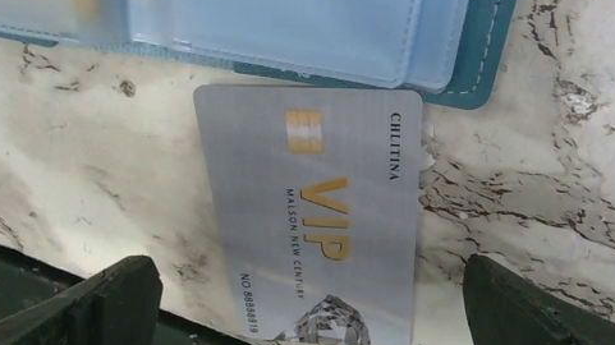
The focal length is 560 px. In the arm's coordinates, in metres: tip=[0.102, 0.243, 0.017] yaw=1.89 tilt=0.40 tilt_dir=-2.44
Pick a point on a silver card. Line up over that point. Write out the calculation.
Silver card: at (320, 208)
Going straight down, the gripper lands at: (314, 251)
Error right in the picture ≈ 0.002 m
Error up in the picture ≈ 0.014 m
Picture right, in the arm's axes = (cos(yaw), sin(yaw)) = (cos(1.89), sin(1.89)) = (-0.314, 0.949)
Picture up, in the arm's axes = (-sin(yaw), cos(yaw)) = (-0.949, -0.314)
Move = error right * picture right + error up * picture up = 0.002 * (-0.314, 0.949) + 0.014 * (-0.949, -0.314) = (-0.014, -0.002) m
Goal = tip + move = (0.102, 0.243) + (-0.014, -0.002) = (0.088, 0.241) m
Distance to move = sqrt((-0.014)^2 + (-0.002)^2) = 0.014 m
Lined up before moving (within 0.02 m)? 0.014 < 0.02, so yes
